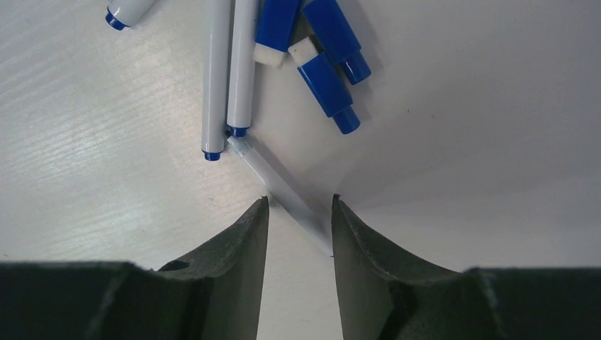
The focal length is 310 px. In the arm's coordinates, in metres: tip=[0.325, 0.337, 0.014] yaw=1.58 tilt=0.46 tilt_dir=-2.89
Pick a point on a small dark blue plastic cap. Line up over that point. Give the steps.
Small dark blue plastic cap: at (345, 118)
Where the gripper would land: (300, 201)
Error right in the image ≈ 0.019 m
Error up in the image ≈ 0.046 m
Image right, in the arm's axes = (cos(yaw), sin(yaw)) = (cos(1.58), sin(1.58)) = (-0.009, 1.000)
Image up, in the arm's axes = (-sin(yaw), cos(yaw)) = (-1.000, -0.009)
Move = error right × image right + error up × image up = 0.019 × (-0.009, 1.000) + 0.046 × (-1.000, -0.009) = (-0.046, 0.019) m
Target = tip + move = (0.325, 0.337) + (-0.046, 0.019) = (0.279, 0.356) m
Distance to move = √((-0.046)² + 0.019²) = 0.050 m
Lined up before the move (within 0.02 m)? 0.050 ≥ 0.02, so no
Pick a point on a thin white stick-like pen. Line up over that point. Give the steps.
Thin white stick-like pen: at (239, 131)
Where the gripper would land: (300, 201)
Error right in the image ≈ -0.026 m
Error up in the image ≈ 0.037 m
Image right, in the arm's axes = (cos(yaw), sin(yaw)) = (cos(1.58), sin(1.58)) = (-0.009, 1.000)
Image up, in the arm's axes = (-sin(yaw), cos(yaw)) = (-1.000, -0.009)
Move = error right × image right + error up × image up = -0.026 × (-0.009, 1.000) + 0.037 × (-1.000, -0.009) = (-0.037, -0.026) m
Target = tip + move = (0.325, 0.337) + (-0.037, -0.026) = (0.288, 0.311) m
Distance to move = √((-0.037)² + (-0.026)²) = 0.045 m
Lined up before the move (within 0.02 m)? 0.045 ≥ 0.02, so no
